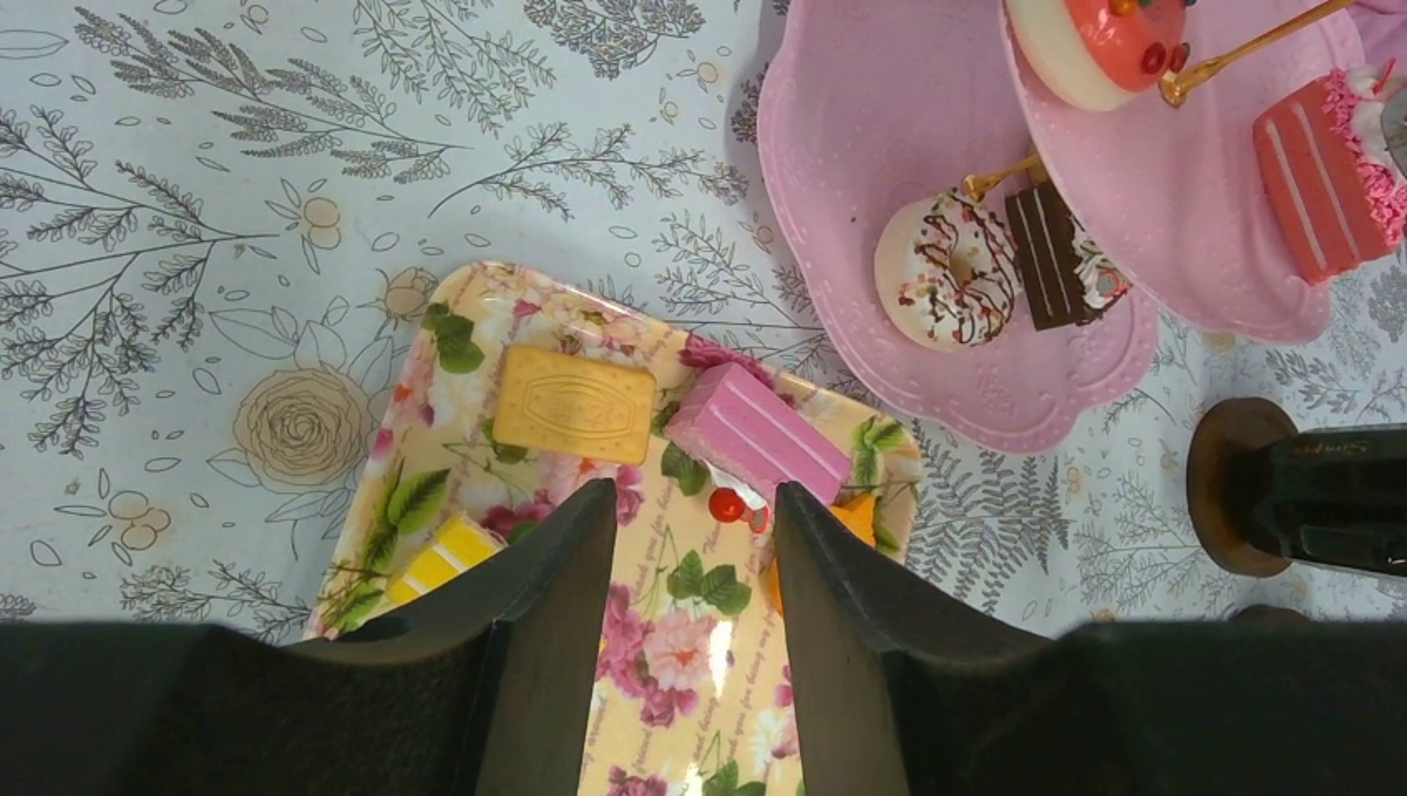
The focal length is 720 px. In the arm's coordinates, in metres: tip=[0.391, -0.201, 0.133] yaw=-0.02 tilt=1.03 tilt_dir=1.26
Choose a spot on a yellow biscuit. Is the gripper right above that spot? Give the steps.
Yellow biscuit: pixel (573, 402)
Spot straight below the gripper: (554, 486)
Error right in the image ≈ 0.003 m
Error up in the image ≈ 0.030 m
Image right, in the arm's axes = (cos(yaw), sin(yaw)) = (cos(-0.02), sin(-0.02)) = (1.000, -0.020)
Image up, in the arm's axes = (-sin(yaw), cos(yaw)) = (0.020, 1.000)
Move = error right × image right + error up × image up = 0.003 × (1.000, -0.020) + 0.030 × (0.020, 1.000) = (0.004, 0.030) m
Goal = tip + move = (0.391, -0.201) + (0.004, 0.030) = (0.395, -0.171) m
Length of the move = √(0.004² + 0.030²) = 0.030 m
Lined up (within 0.02 m)? 0.030 ≥ 0.02, so no
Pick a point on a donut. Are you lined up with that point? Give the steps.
Donut: pixel (944, 266)
Spot straight below the gripper: (554, 486)
Error right in the image ≈ 0.153 m
Error up in the image ≈ 0.092 m
Image right, in the arm's axes = (cos(yaw), sin(yaw)) = (cos(-0.02), sin(-0.02)) = (1.000, -0.020)
Image up, in the arm's axes = (-sin(yaw), cos(yaw)) = (0.020, 1.000)
Move = error right × image right + error up × image up = 0.153 × (1.000, -0.020) + 0.092 × (0.020, 1.000) = (0.155, 0.089) m
Goal = tip + move = (0.391, -0.201) + (0.155, 0.089) = (0.546, -0.112) m
Length of the move = √(0.155² + 0.089²) = 0.179 m
Lined up (within 0.02 m)? 0.179 ≥ 0.02, so no
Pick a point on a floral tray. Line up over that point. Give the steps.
Floral tray: pixel (691, 725)
Spot straight below the gripper: (554, 486)
Error right in the image ≈ 0.054 m
Error up in the image ≈ -0.091 m
Image right, in the arm's axes = (cos(yaw), sin(yaw)) = (cos(-0.02), sin(-0.02)) = (1.000, -0.020)
Image up, in the arm's axes = (-sin(yaw), cos(yaw)) = (0.020, 1.000)
Move = error right × image right + error up × image up = 0.054 × (1.000, -0.020) + (-0.091) × (0.020, 1.000) = (0.052, -0.092) m
Goal = tip + move = (0.391, -0.201) + (0.052, -0.092) = (0.443, -0.293) m
Length of the move = √(0.052² + (-0.092)²) = 0.106 m
Lined up before moving (within 0.02 m)? 0.106 ≥ 0.02, so no
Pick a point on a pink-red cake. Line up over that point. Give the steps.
Pink-red cake: pixel (1336, 186)
Spot straight below the gripper: (554, 486)
Error right in the image ≈ 0.255 m
Error up in the image ≈ 0.110 m
Image right, in the arm's axes = (cos(yaw), sin(yaw)) = (cos(-0.02), sin(-0.02)) = (1.000, -0.020)
Image up, in the arm's axes = (-sin(yaw), cos(yaw)) = (0.020, 1.000)
Move = error right × image right + error up × image up = 0.255 × (1.000, -0.020) + 0.110 × (0.020, 1.000) = (0.257, 0.105) m
Goal = tip + move = (0.391, -0.201) + (0.257, 0.105) = (0.648, -0.096) m
Length of the move = √(0.257² + 0.105²) = 0.278 m
Lined up before moving (within 0.02 m)? 0.278 ≥ 0.02, so no
